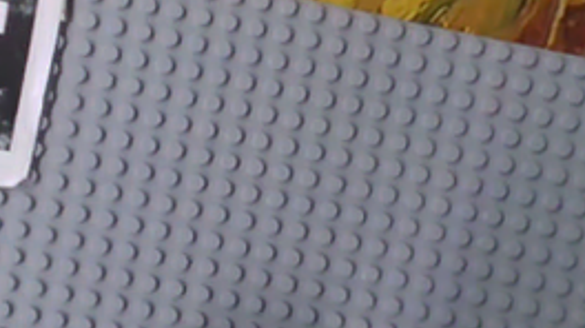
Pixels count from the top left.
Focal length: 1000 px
viewer distance to the surface at 411,120:
29.3 centimetres
the surface at 89,38 depth (from camera):
29.4 centimetres
camera depth of the surface at 251,262:
29.3 centimetres
the surface at 581,78 distance from lens:
29.4 centimetres
the surface at 289,103 observed depth:
29.4 centimetres
distance between the surface at 89,38 and the surface at 581,78:
14.4 centimetres
the surface at 136,176 camera range:
29.2 centimetres
